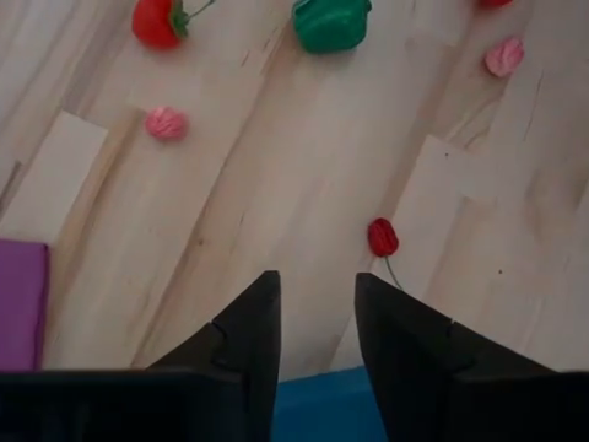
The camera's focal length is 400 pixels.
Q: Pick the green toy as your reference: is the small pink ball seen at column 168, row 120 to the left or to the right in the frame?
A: left
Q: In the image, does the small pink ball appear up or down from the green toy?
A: down
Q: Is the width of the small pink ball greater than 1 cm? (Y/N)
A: Y
